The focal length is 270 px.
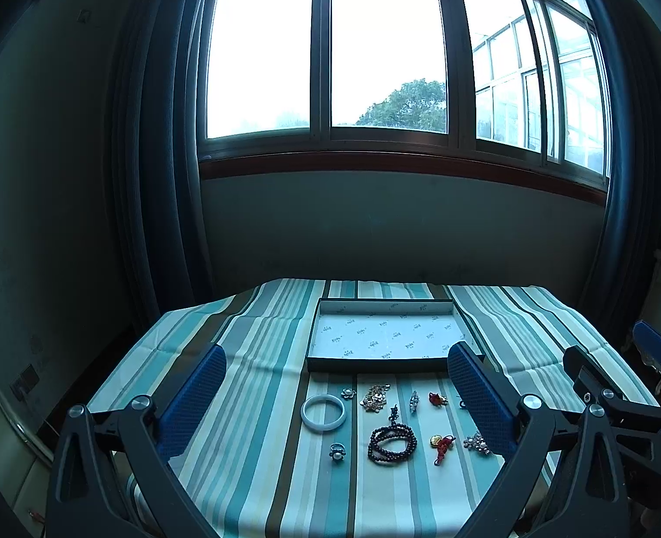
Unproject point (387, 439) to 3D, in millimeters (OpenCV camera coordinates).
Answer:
(79, 241, 318)

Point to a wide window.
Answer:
(329,63)

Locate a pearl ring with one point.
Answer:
[337, 450]

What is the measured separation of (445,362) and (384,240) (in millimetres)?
630

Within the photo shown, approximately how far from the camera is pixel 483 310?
64.1 centimetres

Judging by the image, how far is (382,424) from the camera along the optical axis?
0.344m

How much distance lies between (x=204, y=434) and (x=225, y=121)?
112.9 centimetres

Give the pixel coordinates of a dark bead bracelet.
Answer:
(391, 443)

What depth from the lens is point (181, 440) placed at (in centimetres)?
6.7

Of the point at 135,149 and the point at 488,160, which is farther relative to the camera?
the point at 488,160

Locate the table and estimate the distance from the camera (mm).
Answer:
(259, 490), 240 mm

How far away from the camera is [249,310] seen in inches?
26.81

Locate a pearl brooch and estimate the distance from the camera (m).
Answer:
(477, 443), 0.279 m

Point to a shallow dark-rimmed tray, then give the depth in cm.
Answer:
[313, 337], 52.7 cm

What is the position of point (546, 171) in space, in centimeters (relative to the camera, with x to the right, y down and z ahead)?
(97.8, -44.8, 85.9)

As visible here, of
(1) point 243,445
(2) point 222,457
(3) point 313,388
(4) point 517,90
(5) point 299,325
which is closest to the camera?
(2) point 222,457

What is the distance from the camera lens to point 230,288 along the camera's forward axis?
112.7cm

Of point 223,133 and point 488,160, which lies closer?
point 488,160

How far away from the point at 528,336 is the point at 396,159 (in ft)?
2.314

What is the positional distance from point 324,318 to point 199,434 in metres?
0.378

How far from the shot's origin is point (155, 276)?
0.822 metres

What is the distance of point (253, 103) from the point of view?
3.048 ft

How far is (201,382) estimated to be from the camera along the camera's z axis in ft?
0.289
